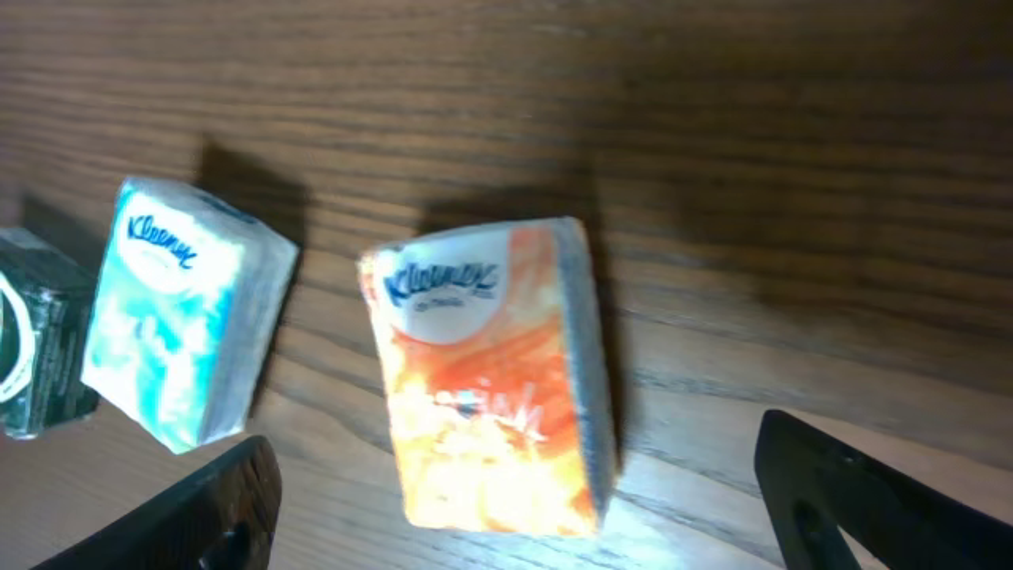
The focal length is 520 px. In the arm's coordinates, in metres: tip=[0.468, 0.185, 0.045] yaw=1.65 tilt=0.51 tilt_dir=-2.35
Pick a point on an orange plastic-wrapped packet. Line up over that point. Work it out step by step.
Orange plastic-wrapped packet: pixel (480, 292)
Spot straight below the gripper: (536, 432)
Error right in the image: about -0.013 m
Error up in the image: about 0.032 m
Image right, in the arm's axes = (cos(yaw), sin(yaw)) = (cos(1.65), sin(1.65)) = (-0.079, 0.997)
Image up, in the arm's axes = (-sin(yaw), cos(yaw)) = (-0.997, -0.079)
Move = error right * image right + error up * image up = -0.013 * (-0.079, 0.997) + 0.032 * (-0.997, -0.079) = (-0.031, -0.015) m
Target = tip + move = (0.468, 0.185) + (-0.031, -0.015) = (0.437, 0.170) m
Length of the move = sqrt((-0.031)^2 + (-0.015)^2) = 0.034 m
Lined up to begin with (within 0.02 m)? 0.034 >= 0.02, so no
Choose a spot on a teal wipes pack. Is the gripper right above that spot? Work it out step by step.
Teal wipes pack: pixel (198, 263)
Spot straight below the gripper: (536, 432)
Error right in the image: about -0.099 m
Error up in the image: about 0.038 m
Image right, in the arm's axes = (cos(yaw), sin(yaw)) = (cos(1.65), sin(1.65)) = (-0.079, 0.997)
Image up, in the arm's axes = (-sin(yaw), cos(yaw)) = (-0.997, -0.079)
Move = error right * image right + error up * image up = -0.099 * (-0.079, 0.997) + 0.038 * (-0.997, -0.079) = (-0.030, -0.102) m
Target = tip + move = (0.468, 0.185) + (-0.030, -0.102) = (0.438, 0.083) m
Length of the move = sqrt((-0.030)^2 + (-0.102)^2) = 0.106 m
Lined up (within 0.02 m)? 0.106 >= 0.02, so no
